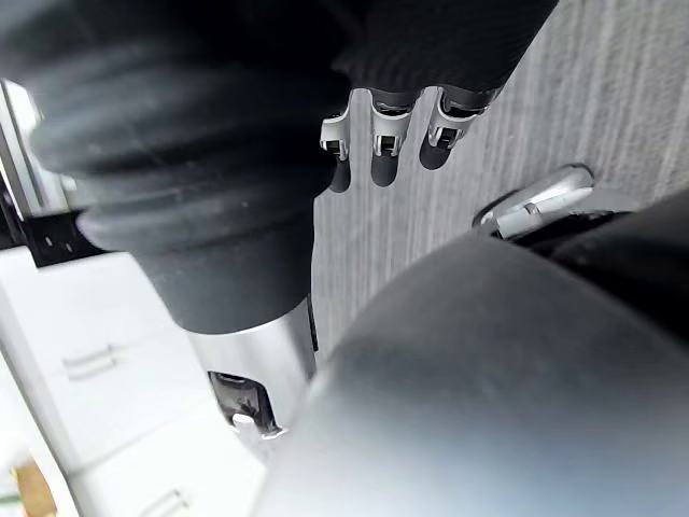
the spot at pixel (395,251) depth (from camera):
801 mm.
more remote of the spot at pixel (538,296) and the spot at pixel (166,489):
The spot at pixel (166,489).
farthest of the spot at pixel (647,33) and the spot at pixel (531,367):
The spot at pixel (647,33).
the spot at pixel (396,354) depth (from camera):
84 mm.
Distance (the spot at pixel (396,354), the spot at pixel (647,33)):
626 mm.
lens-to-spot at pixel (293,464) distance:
82 mm.
